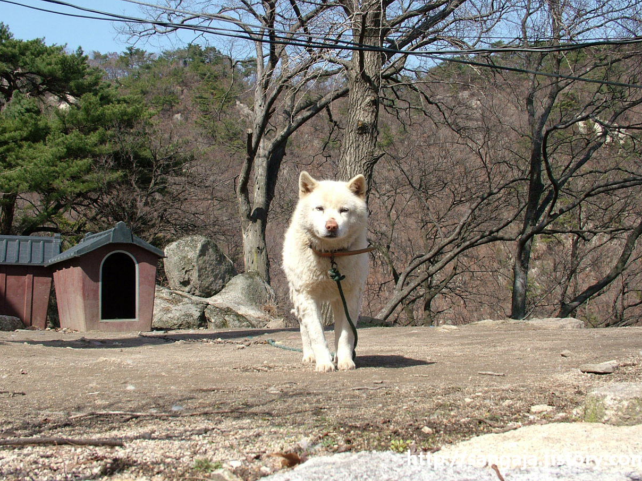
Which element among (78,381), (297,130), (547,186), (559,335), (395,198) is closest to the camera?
(78,381)

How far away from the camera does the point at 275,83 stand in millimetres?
16164

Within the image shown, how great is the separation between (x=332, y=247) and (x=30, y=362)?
328 centimetres

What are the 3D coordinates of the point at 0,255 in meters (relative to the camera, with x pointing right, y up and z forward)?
(-7.27, -0.34, 13.45)

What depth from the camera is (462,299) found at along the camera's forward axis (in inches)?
806

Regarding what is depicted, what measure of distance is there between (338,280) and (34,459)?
3.07 m

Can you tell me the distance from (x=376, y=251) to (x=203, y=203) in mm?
9662

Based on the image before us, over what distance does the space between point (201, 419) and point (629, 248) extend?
1439 centimetres

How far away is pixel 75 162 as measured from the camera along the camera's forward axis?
2135 centimetres

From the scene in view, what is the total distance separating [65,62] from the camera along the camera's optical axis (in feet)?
76.8

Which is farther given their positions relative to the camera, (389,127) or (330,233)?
(389,127)

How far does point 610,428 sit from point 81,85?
976 inches

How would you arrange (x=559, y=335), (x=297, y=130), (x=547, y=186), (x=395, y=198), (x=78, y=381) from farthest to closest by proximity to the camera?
(x=297, y=130) > (x=395, y=198) > (x=547, y=186) > (x=559, y=335) > (x=78, y=381)

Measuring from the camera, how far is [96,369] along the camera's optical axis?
5.44 metres

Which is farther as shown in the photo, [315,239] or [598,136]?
[598,136]

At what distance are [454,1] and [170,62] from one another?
5516 centimetres

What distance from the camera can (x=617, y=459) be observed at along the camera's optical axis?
2.23 metres

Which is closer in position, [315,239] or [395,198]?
[315,239]

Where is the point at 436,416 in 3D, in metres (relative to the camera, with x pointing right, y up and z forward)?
(0.60, -0.91, 3.04)

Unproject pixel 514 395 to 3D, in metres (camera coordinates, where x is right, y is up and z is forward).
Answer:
(1.18, -0.95, 3.59)

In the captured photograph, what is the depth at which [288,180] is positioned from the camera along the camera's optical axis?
24819 millimetres

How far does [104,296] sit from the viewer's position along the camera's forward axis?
44.3ft

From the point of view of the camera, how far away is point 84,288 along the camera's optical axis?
1166cm
